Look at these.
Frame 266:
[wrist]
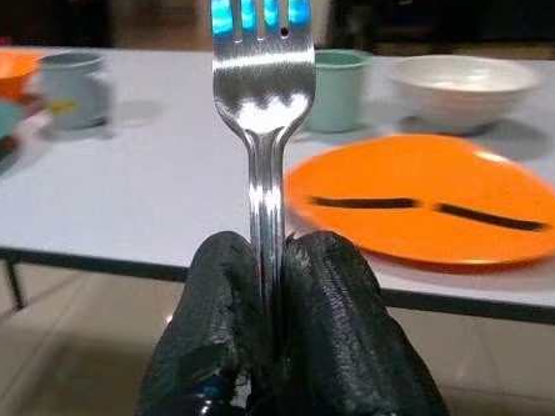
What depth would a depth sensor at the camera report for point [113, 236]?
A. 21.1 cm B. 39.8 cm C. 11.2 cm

B

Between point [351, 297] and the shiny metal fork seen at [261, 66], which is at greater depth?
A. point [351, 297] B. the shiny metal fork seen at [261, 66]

B

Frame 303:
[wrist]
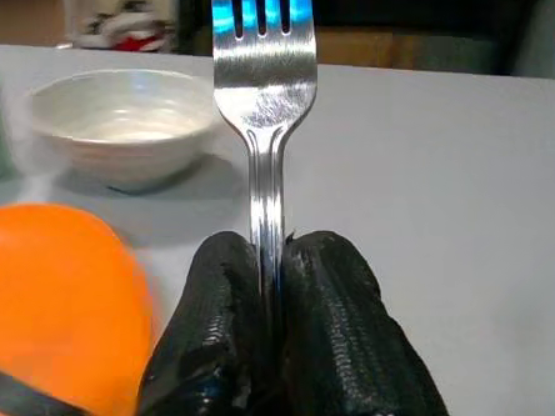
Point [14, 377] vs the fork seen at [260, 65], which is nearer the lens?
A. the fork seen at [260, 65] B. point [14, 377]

A

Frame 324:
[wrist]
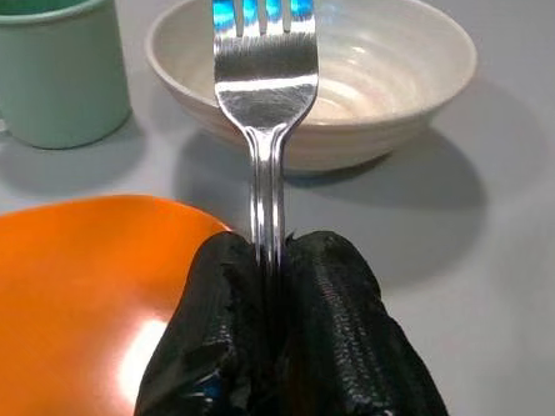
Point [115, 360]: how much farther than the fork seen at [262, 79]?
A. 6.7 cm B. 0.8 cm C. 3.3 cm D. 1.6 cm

A

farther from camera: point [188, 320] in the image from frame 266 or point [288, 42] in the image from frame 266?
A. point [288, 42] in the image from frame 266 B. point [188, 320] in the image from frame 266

A

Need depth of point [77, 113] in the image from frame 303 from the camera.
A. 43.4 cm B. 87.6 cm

A

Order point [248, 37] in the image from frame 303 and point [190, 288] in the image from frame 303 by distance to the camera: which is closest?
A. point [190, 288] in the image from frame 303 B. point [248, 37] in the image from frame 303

A

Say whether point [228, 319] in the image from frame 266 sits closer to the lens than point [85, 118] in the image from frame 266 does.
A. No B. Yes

B

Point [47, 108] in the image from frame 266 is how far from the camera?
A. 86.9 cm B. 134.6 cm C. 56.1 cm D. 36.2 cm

C

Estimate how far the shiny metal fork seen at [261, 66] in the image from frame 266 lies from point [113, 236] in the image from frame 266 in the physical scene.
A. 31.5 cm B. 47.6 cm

A

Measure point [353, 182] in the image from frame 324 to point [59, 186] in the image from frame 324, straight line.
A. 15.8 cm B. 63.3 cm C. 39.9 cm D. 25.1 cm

A

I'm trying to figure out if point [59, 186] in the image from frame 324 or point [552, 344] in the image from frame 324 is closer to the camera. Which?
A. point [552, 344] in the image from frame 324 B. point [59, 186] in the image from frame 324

A

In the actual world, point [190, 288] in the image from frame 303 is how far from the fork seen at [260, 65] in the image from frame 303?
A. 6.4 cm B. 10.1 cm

A

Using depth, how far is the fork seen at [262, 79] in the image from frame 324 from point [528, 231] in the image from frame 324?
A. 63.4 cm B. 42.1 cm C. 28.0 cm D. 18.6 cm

D

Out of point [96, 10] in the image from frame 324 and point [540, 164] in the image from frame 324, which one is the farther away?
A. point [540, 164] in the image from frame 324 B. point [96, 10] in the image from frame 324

A

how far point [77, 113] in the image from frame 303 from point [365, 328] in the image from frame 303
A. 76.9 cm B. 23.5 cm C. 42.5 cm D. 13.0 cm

C

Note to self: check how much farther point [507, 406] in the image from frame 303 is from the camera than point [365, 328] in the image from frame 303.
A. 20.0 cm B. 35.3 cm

A

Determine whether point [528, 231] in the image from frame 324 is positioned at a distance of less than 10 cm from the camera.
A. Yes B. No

B

